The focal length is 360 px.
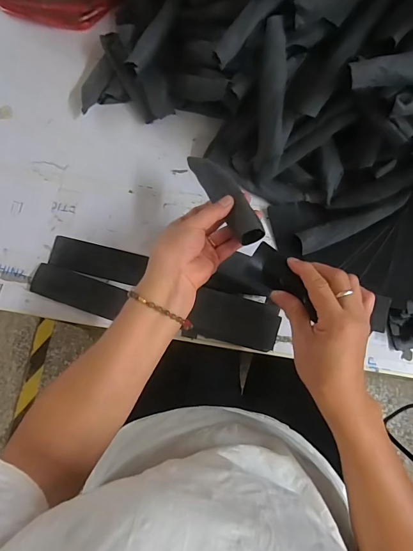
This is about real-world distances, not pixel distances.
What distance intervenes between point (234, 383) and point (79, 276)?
0.309 meters

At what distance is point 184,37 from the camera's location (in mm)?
533

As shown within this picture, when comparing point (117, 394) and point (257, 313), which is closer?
point (117, 394)

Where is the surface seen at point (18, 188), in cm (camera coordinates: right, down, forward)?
(-28.0, -13.0, 53.2)

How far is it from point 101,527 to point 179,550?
50mm

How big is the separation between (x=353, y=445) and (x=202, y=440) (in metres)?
0.162

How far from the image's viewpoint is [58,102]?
56.1 centimetres

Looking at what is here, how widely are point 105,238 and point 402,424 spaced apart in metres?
1.154

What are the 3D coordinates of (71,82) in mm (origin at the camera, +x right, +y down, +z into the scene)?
(-214, -304, 564)

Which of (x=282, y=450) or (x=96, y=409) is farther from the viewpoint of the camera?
(x=282, y=450)

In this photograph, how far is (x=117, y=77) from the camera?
555 mm

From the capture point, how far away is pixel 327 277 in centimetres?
34.2

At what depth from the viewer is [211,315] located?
484 millimetres

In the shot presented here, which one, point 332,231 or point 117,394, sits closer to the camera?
point 117,394

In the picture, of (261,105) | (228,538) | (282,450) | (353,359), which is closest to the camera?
(228,538)

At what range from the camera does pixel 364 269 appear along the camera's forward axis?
0.476m

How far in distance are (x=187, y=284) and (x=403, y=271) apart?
28.6cm

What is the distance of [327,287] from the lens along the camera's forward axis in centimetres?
33.1

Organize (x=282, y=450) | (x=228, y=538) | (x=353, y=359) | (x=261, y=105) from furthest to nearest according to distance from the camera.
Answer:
(x=261, y=105), (x=282, y=450), (x=353, y=359), (x=228, y=538)

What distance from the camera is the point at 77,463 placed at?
0.331 m

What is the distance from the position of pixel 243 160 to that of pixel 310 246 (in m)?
0.154

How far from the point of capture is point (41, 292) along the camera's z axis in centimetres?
49.2

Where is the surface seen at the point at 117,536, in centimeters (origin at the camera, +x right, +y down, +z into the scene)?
(-5.1, 15.1, 20.7)
